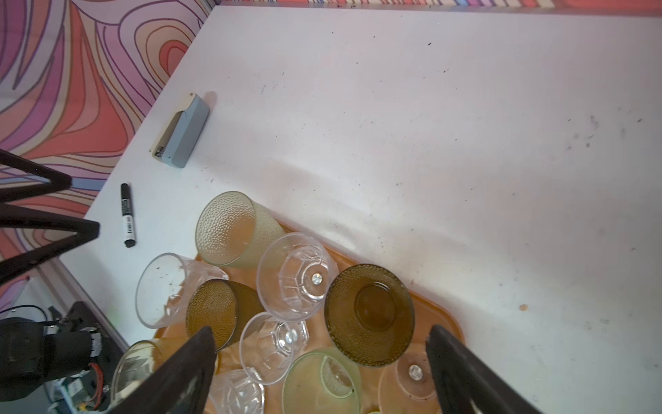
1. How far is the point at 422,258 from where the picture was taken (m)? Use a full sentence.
From the viewpoint of this photo, the point at 422,258 is 0.287 meters away.
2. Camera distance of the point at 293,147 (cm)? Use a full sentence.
The point at 293,147 lies at roughly 40.1 centimeters from the camera.
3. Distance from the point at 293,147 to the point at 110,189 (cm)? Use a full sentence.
The straight-line distance between the point at 110,189 and the point at 293,147 is 45.9 centimeters.
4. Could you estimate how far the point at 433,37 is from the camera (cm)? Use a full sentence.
The point at 433,37 has a depth from the camera of 37.8 centimeters.
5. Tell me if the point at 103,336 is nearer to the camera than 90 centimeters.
Yes.
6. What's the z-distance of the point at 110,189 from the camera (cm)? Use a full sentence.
In this image, the depth of the point at 110,189 is roughly 53.4 centimeters.
